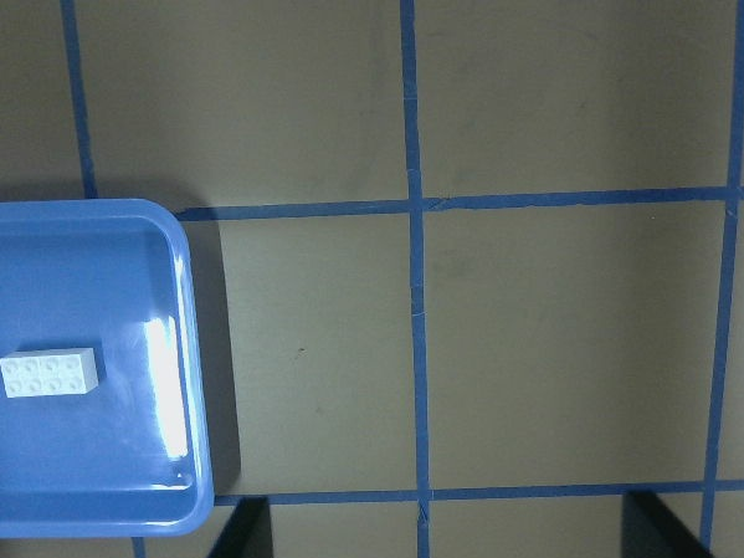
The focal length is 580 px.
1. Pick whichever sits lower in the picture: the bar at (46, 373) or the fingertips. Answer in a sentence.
The fingertips are lower in the picture.
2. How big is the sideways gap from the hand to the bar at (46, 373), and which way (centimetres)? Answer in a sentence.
Measured sideways from the fingers, the position of the bar at (46, 373) is 28.5 centimetres left.
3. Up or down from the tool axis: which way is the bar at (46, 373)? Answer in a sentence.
In the gripper frame, the vertical direction toward the bar at (46, 373) is down.
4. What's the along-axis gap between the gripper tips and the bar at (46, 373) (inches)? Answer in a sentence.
The remaining forward travel before the fingers are even with the bar at (46, 373) is 11.0 inches.
